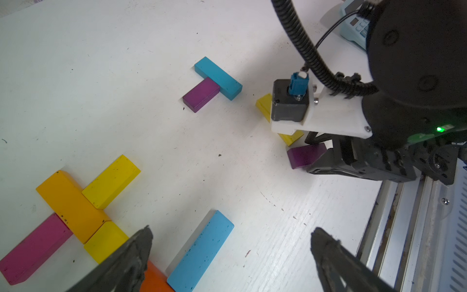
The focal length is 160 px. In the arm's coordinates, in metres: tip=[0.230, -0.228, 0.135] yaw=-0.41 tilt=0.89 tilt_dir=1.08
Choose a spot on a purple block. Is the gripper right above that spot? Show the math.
Purple block: pixel (206, 89)
Spot straight below the gripper: (221, 228)
Offset right in the image: about -0.028 m
Offset up in the image: about 0.196 m
Image right, in the arm's axes = (cos(yaw), sin(yaw)) = (cos(-0.41), sin(-0.41)) = (0.917, -0.399)
Image up, in the arm's axes = (-sin(yaw), cos(yaw)) = (0.399, 0.917)
Move = offset right * image right + offset up * image up = -0.028 * (0.917, -0.399) + 0.196 * (0.399, 0.917) = (0.053, 0.191) m
New position = tip + move = (0.230, -0.228) + (0.053, 0.191) = (0.283, -0.037) m
Distance to move = sqrt(0.053^2 + 0.191^2) = 0.198 m
Lined up (within 0.02 m)? 0.198 >= 0.02, so no
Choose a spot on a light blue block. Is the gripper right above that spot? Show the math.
Light blue block: pixel (187, 274)
Spot straight below the gripper: (221, 228)
Offset right in the image: about -0.037 m
Offset up in the image: about -0.042 m
Image right, in the arm's axes = (cos(yaw), sin(yaw)) = (cos(-0.41), sin(-0.41)) = (0.917, -0.399)
Image up, in the arm's axes = (-sin(yaw), cos(yaw)) = (0.399, 0.917)
Move = offset right * image right + offset up * image up = -0.037 * (0.917, -0.399) + (-0.042) * (0.399, 0.917) = (-0.051, -0.024) m
New position = tip + move = (0.230, -0.228) + (-0.051, -0.024) = (0.179, -0.252) m
Distance to move = sqrt((-0.051)^2 + (-0.024)^2) = 0.056 m
Lined up (within 0.02 m)? 0.056 >= 0.02, so no
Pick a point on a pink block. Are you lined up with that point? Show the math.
Pink block: pixel (44, 239)
Spot straight below the gripper: (221, 228)
Offset right in the image: about -0.194 m
Offset up in the image: about -0.009 m
Image right, in the arm's axes = (cos(yaw), sin(yaw)) = (cos(-0.41), sin(-0.41)) = (0.917, -0.399)
Image up, in the arm's axes = (-sin(yaw), cos(yaw)) = (0.399, 0.917)
Move = offset right * image right + offset up * image up = -0.194 * (0.917, -0.399) + (-0.009) * (0.399, 0.917) = (-0.181, 0.069) m
New position = tip + move = (0.230, -0.228) + (-0.181, 0.069) = (0.049, -0.159) m
Distance to move = sqrt((-0.181)^2 + 0.069^2) = 0.194 m
Lined up (within 0.02 m)? 0.194 >= 0.02, so no
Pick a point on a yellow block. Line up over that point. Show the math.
Yellow block: pixel (109, 184)
Spot straight below the gripper: (221, 228)
Offset right in the image: about -0.141 m
Offset up in the image: about 0.049 m
Image right, in the arm's axes = (cos(yaw), sin(yaw)) = (cos(-0.41), sin(-0.41)) = (0.917, -0.399)
Image up, in the arm's axes = (-sin(yaw), cos(yaw)) = (0.399, 0.917)
Move = offset right * image right + offset up * image up = -0.141 * (0.917, -0.399) + 0.049 * (0.399, 0.917) = (-0.110, 0.101) m
New position = tip + move = (0.230, -0.228) + (-0.110, 0.101) = (0.120, -0.127) m
Distance to move = sqrt((-0.110)^2 + 0.101^2) = 0.149 m
Lined up already (within 0.02 m)? 0.149 >= 0.02, so no
